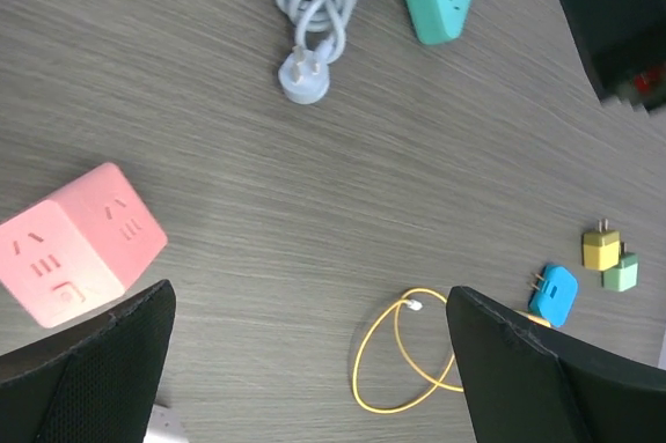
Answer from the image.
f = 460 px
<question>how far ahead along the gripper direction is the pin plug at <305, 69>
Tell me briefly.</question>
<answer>21.9 cm.</answer>
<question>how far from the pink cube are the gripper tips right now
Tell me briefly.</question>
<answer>14.2 cm in a straight line.</answer>
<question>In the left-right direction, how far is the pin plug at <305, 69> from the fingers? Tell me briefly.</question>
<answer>My estimate is 0.9 cm to the left.</answer>
